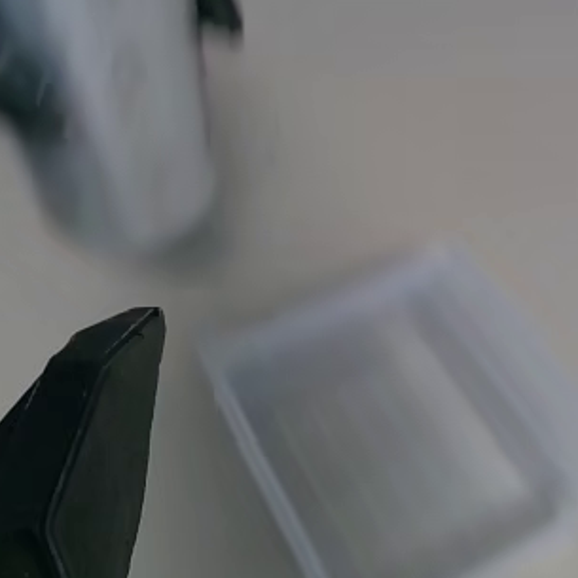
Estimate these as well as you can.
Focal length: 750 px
How wide is the box, so I know how far to open the claw? Answer in centimetres. Number only.
=> 12.2
From where the camera stands, is the bottle or the box closer?
=> bottle
